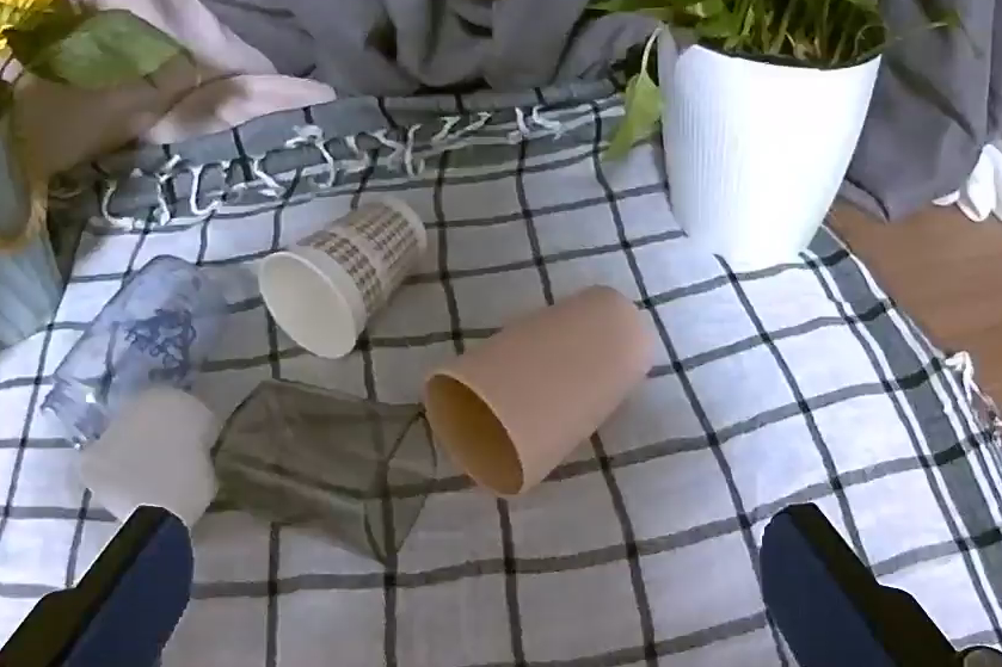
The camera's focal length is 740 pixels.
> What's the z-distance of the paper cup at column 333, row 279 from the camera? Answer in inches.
15.7 in
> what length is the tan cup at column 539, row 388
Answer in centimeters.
12.2 cm
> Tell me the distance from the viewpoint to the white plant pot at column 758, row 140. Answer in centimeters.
38.8 cm
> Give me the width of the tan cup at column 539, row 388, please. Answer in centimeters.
6.6 cm
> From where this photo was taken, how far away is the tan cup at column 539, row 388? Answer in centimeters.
33.1 cm
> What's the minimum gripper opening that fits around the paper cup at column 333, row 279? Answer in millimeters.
58 mm
